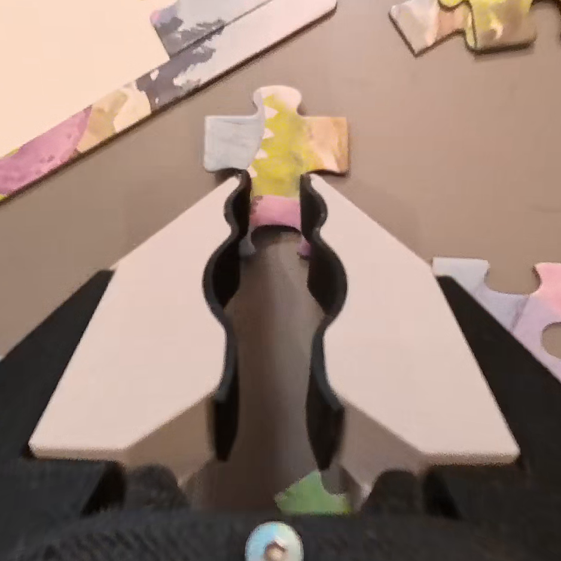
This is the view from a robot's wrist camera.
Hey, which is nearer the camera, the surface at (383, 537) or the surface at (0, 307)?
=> The surface at (383, 537) is closest.
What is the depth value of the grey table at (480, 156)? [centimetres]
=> I'd estimate 14.9 centimetres.
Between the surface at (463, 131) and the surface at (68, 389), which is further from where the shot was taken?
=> The surface at (463, 131) is the more distant one.
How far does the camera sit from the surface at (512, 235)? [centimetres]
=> 14.7 centimetres, roughly.
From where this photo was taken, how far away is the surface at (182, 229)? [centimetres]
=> Maybe 10.5 centimetres.
